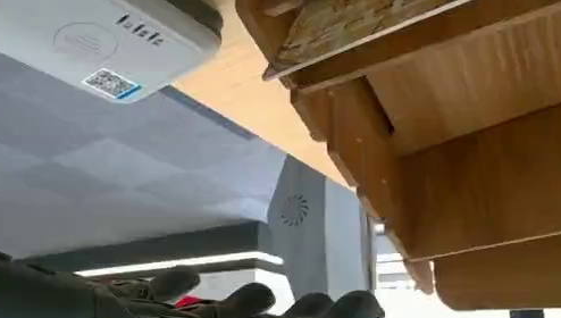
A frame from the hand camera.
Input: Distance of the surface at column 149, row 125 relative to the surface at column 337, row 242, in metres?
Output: 1.117 m.
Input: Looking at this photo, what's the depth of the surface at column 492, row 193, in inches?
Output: 8.1 in.
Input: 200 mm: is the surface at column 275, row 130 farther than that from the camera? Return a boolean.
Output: True
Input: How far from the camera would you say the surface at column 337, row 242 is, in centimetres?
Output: 137.4 cm.
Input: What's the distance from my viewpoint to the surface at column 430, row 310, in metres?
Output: 4.074 m.
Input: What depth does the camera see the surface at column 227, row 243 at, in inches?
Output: 146.7 in.
